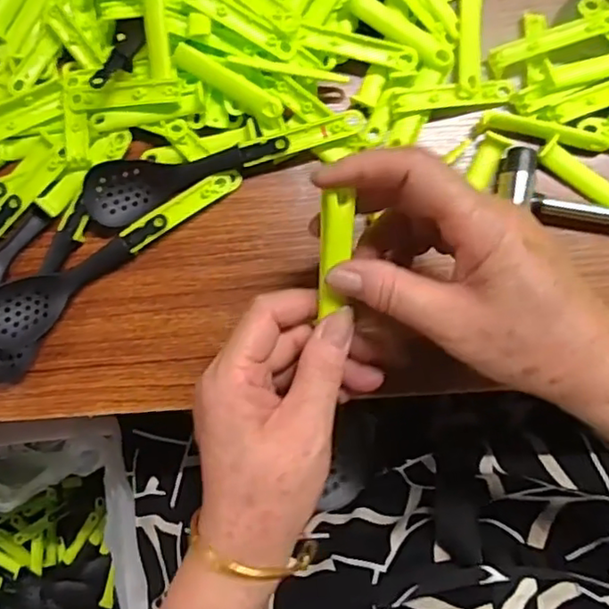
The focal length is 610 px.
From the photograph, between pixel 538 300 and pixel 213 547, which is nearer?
pixel 538 300

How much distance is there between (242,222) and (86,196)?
0.327 ft

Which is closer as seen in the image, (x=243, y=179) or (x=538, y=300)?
(x=538, y=300)

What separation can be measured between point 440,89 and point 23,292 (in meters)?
0.29

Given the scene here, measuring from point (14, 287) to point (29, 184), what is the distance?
0.07 meters

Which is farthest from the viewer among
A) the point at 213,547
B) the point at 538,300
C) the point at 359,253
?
the point at 359,253

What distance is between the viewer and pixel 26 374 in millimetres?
374

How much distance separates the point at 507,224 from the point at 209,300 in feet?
0.62

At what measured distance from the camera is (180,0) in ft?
1.19

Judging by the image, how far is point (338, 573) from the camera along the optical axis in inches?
15.58

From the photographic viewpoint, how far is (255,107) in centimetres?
37.4

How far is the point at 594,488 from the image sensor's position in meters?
0.50

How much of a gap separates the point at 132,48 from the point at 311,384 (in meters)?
0.23

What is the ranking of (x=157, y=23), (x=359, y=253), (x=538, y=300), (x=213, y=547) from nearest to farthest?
(x=538, y=300) → (x=213, y=547) → (x=359, y=253) → (x=157, y=23)

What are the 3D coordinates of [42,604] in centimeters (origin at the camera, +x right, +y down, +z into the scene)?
(-32.3, 36.8, 73.3)

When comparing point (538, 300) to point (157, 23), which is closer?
point (538, 300)

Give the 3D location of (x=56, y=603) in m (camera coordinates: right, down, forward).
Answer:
(-0.307, 0.368, 0.739)

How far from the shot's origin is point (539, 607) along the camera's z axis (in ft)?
1.04

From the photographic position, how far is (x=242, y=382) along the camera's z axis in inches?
11.55

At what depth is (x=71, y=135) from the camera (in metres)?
0.37

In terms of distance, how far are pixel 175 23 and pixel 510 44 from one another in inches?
8.14

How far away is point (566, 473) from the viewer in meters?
0.51

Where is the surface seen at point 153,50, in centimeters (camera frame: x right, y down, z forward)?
(-9.4, -15.8, 36.4)
